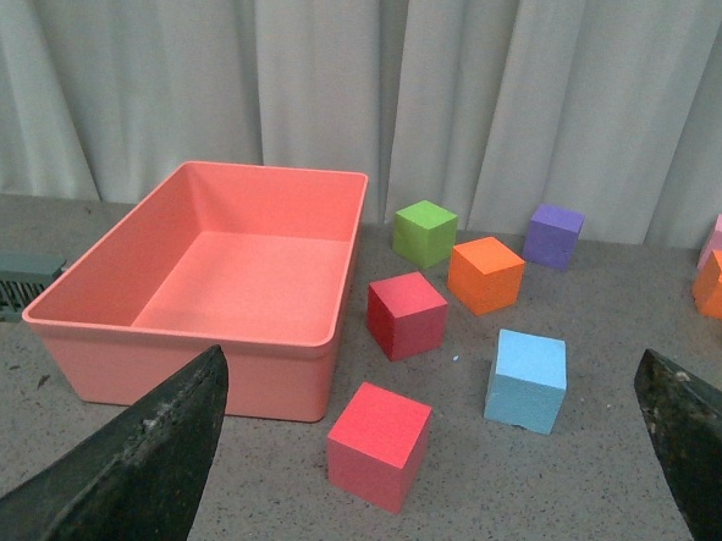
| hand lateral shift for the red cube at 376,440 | left 1.4 cm |
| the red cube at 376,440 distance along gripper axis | 16.0 cm |
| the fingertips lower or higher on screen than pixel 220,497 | higher |
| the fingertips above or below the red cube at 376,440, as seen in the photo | above |
